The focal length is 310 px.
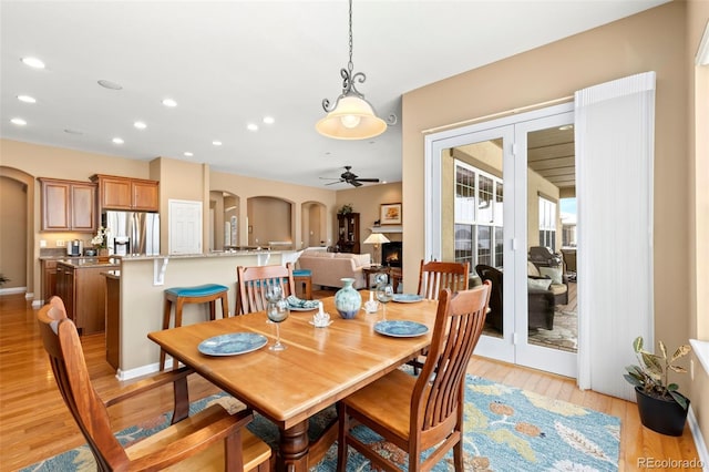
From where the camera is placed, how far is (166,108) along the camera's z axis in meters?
4.05

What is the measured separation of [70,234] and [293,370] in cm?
706

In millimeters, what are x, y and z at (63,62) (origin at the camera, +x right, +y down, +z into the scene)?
(-2741, -1634, 2957)

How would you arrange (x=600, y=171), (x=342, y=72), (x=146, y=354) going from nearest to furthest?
(x=342, y=72) → (x=600, y=171) → (x=146, y=354)

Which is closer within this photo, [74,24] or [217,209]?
[74,24]

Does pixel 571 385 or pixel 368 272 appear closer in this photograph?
pixel 571 385

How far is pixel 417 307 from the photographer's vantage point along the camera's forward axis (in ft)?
6.80

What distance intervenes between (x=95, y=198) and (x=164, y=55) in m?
4.46

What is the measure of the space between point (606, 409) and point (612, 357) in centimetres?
39

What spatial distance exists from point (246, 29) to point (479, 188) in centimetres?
257

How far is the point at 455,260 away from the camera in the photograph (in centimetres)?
334

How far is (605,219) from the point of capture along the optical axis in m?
2.40

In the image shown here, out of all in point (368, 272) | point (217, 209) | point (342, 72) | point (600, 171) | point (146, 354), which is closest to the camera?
point (342, 72)

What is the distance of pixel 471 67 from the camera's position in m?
3.05

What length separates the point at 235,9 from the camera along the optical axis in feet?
7.47

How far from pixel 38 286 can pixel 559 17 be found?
8233 millimetres

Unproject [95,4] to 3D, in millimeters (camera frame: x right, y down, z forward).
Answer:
(-1844, -1647, 2236)

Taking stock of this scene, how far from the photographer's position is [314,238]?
1144 cm

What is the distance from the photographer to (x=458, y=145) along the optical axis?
3264mm

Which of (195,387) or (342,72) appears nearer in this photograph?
(342,72)

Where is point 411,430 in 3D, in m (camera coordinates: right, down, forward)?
(0.22, 0.73, 1.18)

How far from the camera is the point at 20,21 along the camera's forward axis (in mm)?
2396

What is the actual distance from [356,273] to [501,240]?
3765 mm
